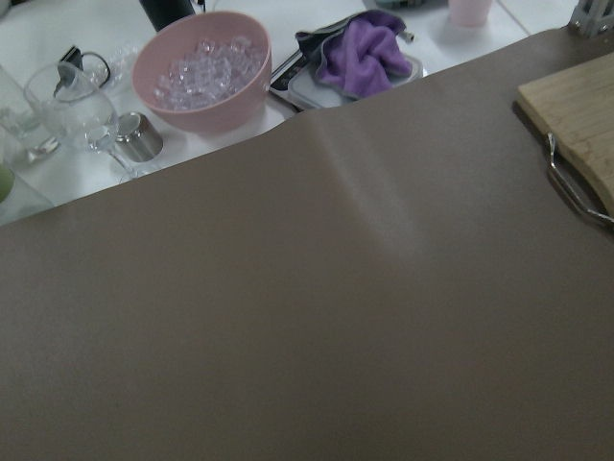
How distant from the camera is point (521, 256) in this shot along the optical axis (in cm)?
38.4

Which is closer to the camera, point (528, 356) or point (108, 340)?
point (528, 356)

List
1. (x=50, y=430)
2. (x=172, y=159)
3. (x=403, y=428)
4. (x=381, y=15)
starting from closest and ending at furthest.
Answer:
(x=403, y=428) < (x=50, y=430) < (x=381, y=15) < (x=172, y=159)

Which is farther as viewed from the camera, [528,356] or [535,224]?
[535,224]

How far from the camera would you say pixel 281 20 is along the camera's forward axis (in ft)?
2.430

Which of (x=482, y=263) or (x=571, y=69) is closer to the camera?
(x=482, y=263)

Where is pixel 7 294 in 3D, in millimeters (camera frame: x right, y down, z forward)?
(-311, 63, 460)

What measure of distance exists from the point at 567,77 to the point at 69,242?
0.539 meters

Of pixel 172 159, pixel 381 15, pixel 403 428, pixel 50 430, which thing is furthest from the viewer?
pixel 172 159

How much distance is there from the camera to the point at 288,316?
0.397 metres

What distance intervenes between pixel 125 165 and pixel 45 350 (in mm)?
251

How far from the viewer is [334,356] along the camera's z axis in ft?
1.224

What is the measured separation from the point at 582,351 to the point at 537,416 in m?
0.062

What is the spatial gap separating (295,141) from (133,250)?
0.204 m

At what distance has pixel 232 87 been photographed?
597 mm

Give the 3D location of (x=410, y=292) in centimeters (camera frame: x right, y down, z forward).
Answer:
(8.9, 5.2, 38.7)

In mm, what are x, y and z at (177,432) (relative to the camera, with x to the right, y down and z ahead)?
(-107, 164, 367)

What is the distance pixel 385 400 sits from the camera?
0.351 metres

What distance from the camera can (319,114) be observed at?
0.494m

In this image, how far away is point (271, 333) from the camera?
392mm

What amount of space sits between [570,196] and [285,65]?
433 millimetres

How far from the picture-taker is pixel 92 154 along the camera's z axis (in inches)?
26.22

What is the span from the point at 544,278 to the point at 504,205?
0.075 meters
